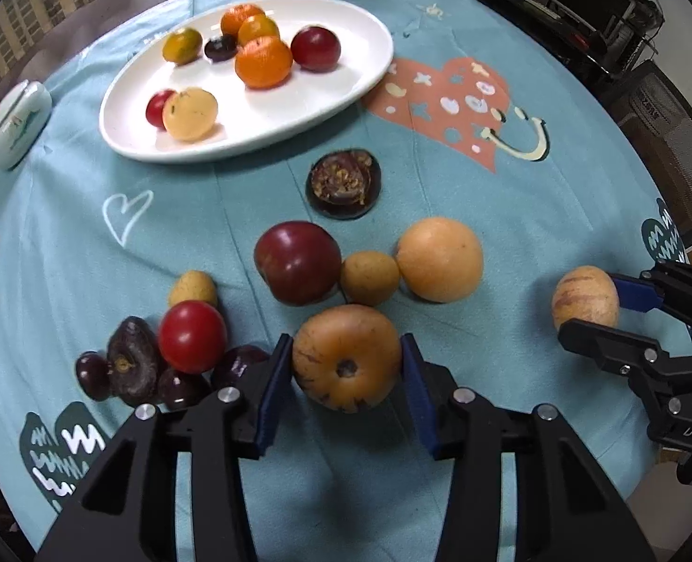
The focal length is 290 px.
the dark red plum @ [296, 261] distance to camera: 11.9cm
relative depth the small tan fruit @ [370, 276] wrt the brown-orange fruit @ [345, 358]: 2.5cm
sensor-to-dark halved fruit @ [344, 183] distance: 14.3cm
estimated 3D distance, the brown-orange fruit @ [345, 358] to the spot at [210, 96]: 17.1cm
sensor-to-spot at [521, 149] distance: 18.1cm
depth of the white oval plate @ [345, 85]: 18.0cm
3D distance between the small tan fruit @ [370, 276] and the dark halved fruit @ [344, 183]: 5.1cm
